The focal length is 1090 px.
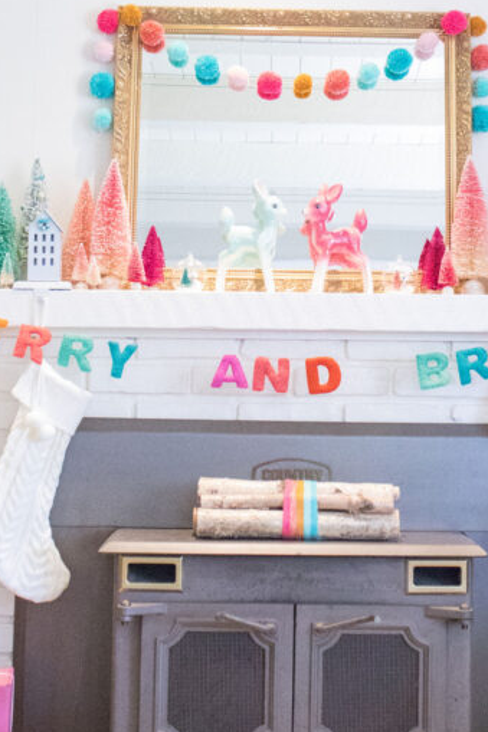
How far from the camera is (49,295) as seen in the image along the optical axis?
9.78 ft

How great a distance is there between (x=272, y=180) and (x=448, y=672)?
4.63ft

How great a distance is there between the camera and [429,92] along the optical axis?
3143 mm

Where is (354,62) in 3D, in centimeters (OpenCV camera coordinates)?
(33, -90, 315)

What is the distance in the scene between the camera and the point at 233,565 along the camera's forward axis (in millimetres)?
2777

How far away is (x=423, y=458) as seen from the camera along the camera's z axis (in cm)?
304

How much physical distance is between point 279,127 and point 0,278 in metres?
0.90

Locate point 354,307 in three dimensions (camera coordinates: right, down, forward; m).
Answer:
(0.30, -0.16, 2.94)

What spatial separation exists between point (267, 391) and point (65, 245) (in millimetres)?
708

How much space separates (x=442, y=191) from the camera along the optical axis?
3.12 metres

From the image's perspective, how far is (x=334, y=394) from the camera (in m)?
3.08

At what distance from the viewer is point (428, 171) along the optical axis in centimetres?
313

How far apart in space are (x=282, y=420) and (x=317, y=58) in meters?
1.07

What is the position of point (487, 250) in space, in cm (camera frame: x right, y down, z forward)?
(68, -32, 300)

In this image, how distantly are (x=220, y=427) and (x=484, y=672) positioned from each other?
978mm

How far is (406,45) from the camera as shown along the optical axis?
3152mm

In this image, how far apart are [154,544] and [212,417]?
0.45m

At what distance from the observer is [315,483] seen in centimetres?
287
